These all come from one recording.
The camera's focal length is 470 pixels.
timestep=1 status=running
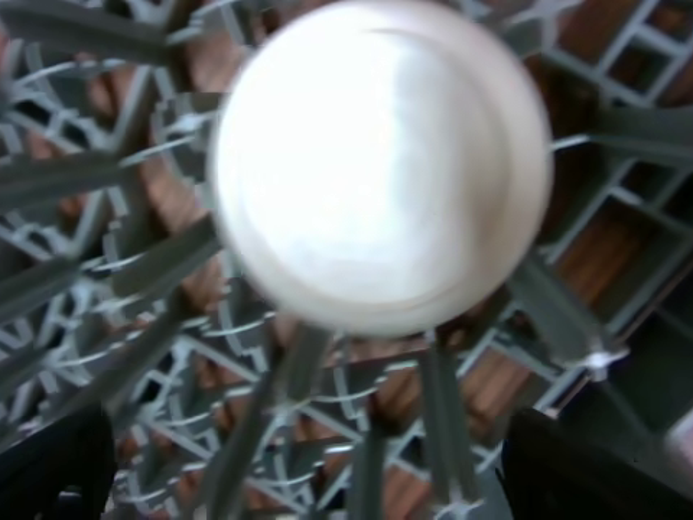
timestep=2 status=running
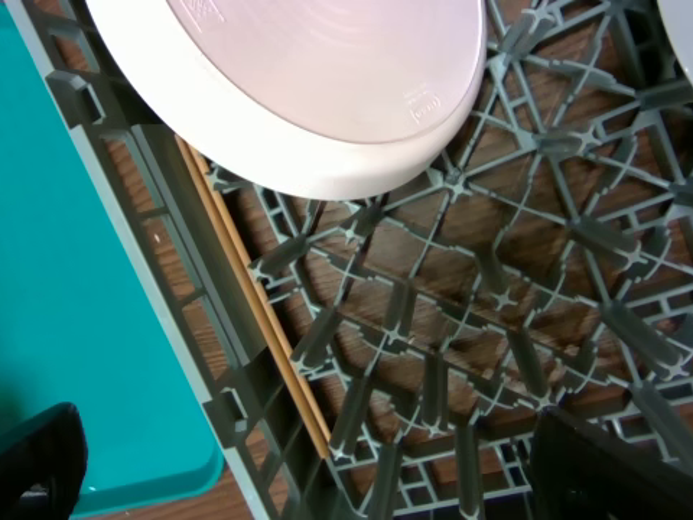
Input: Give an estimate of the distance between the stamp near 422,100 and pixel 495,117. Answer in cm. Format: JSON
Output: {"answer_cm": 9.7}
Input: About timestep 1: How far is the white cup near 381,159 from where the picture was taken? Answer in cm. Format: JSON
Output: {"answer_cm": 7.2}
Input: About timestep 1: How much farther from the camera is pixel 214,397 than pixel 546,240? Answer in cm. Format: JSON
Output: {"answer_cm": 2.8}
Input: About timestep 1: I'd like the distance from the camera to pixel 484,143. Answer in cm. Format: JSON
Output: {"answer_cm": 7.2}
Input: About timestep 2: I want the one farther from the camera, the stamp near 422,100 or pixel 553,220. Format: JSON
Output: {"answer": "pixel 553,220"}
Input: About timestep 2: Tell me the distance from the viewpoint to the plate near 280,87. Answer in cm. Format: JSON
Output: {"answer_cm": 16.0}
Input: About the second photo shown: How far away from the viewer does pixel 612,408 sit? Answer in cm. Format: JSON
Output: {"answer_cm": 30.1}
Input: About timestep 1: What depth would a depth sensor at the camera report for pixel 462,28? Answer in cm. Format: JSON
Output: {"answer_cm": 7.1}
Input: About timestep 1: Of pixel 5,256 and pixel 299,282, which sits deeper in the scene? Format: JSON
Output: {"answer": "pixel 5,256"}
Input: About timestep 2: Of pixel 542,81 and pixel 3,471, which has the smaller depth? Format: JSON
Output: {"answer": "pixel 3,471"}
